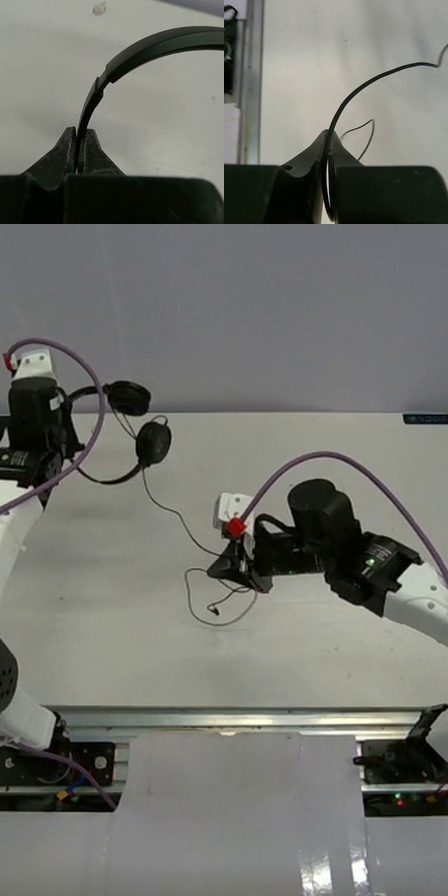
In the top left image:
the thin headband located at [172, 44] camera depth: 11 cm
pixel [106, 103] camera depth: 43 cm
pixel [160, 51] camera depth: 11 cm
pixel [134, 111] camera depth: 43 cm
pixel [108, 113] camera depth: 42 cm
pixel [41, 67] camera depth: 42 cm
